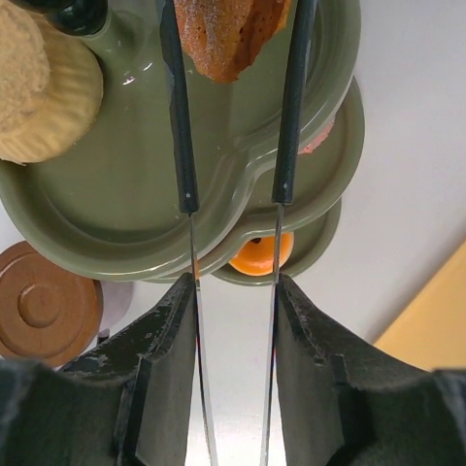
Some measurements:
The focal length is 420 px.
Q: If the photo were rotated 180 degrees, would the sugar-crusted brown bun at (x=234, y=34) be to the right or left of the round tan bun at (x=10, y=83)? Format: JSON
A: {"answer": "left"}
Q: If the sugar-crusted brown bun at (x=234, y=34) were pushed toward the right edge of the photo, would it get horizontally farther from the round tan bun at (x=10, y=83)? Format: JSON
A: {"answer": "yes"}
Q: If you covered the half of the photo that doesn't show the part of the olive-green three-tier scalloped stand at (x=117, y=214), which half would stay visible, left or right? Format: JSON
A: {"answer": "left"}
